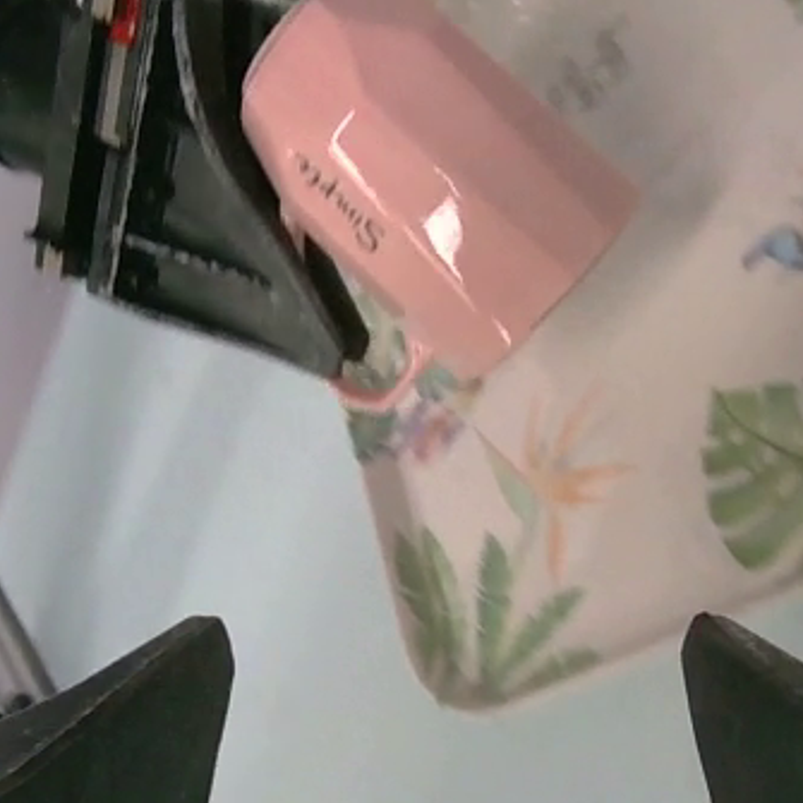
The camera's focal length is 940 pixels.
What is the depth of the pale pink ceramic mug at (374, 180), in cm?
26.6
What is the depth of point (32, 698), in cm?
67.9
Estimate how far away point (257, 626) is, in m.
0.512
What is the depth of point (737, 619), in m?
0.324
